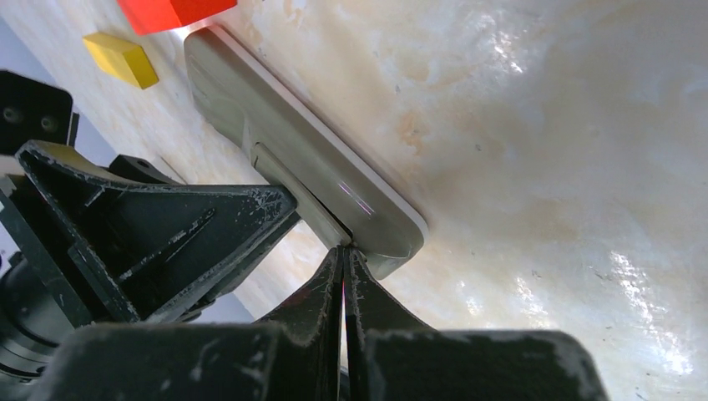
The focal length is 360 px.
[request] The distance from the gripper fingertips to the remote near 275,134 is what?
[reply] 5.5 cm.
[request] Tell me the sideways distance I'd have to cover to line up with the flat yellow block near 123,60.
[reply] 14.4 cm to the left.
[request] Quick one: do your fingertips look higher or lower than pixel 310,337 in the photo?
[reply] Higher.
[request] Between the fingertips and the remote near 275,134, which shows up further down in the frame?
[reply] The fingertips.
